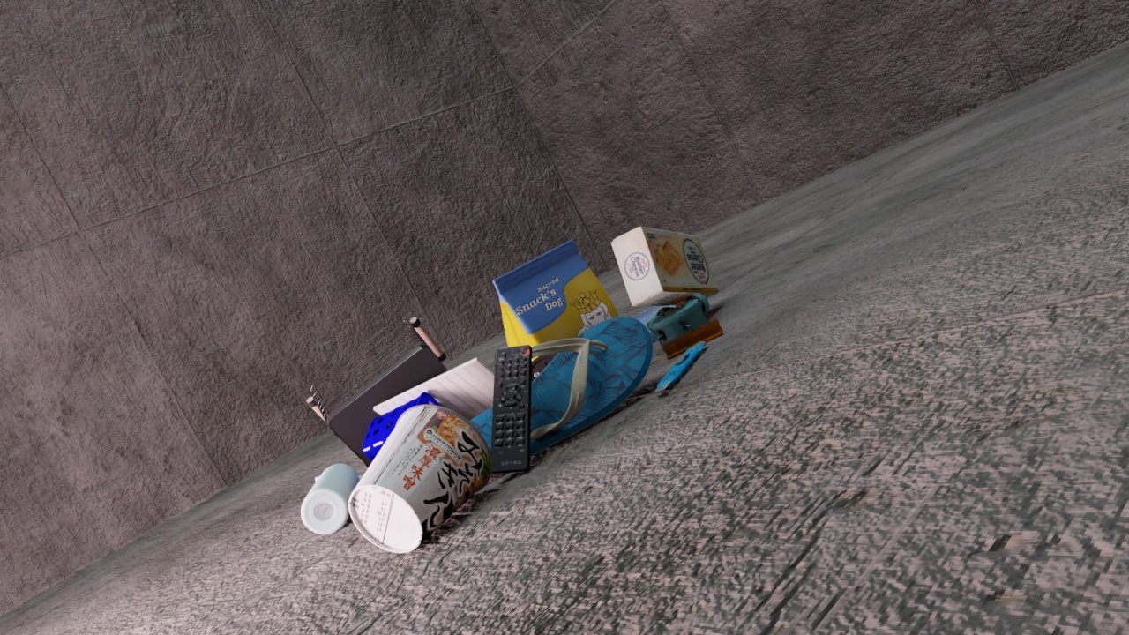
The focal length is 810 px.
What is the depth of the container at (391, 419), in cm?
129.8
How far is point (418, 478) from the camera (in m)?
0.801
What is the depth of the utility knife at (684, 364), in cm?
99.6
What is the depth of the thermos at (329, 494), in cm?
120.6
